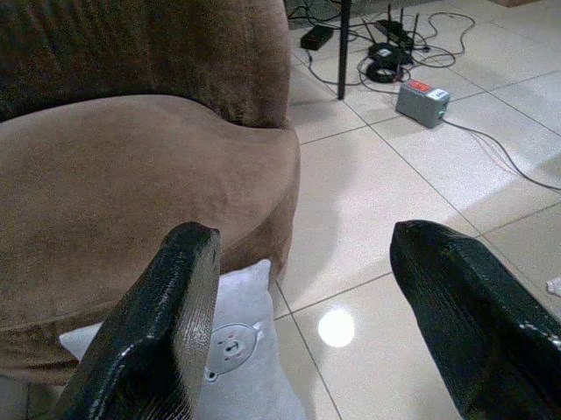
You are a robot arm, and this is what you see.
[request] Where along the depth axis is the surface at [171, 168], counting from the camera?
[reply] 0.570 m
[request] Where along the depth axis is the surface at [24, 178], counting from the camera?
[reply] 0.552 m
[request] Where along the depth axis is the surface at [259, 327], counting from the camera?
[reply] 0.483 m
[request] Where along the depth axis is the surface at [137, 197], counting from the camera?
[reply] 0.525 m
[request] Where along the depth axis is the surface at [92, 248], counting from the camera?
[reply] 0.477 m
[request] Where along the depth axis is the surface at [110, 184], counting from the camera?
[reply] 0.540 m
